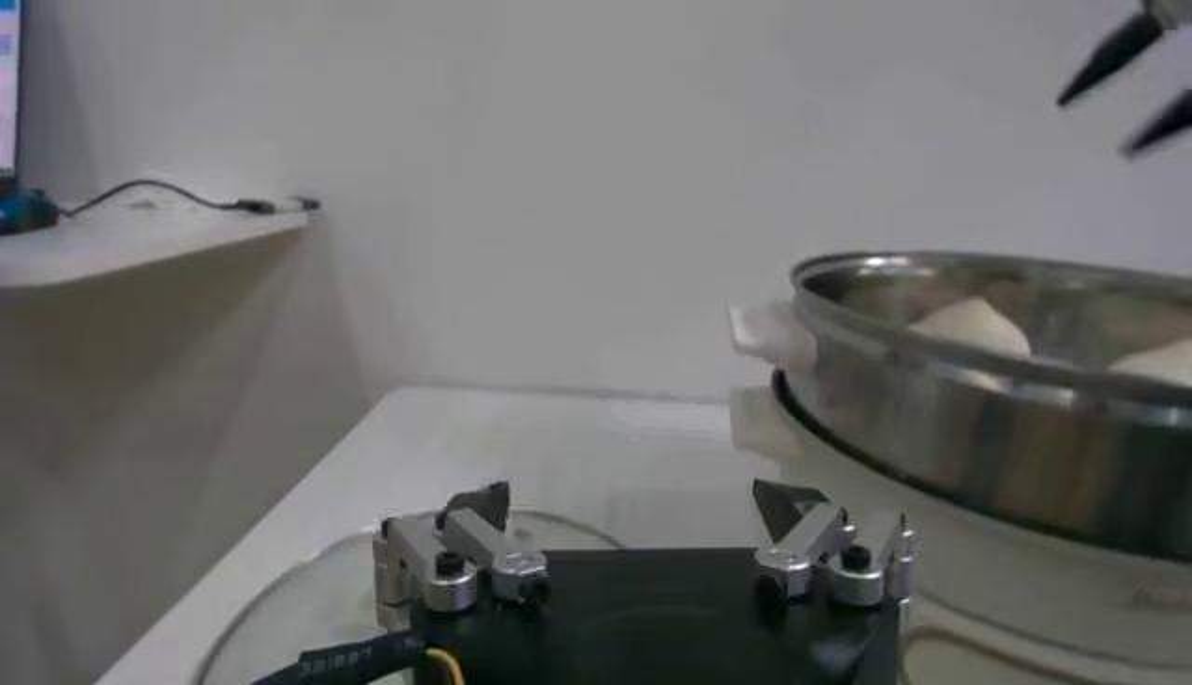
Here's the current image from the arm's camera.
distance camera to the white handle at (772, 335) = 34.6 cm
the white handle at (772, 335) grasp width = 4.4 cm
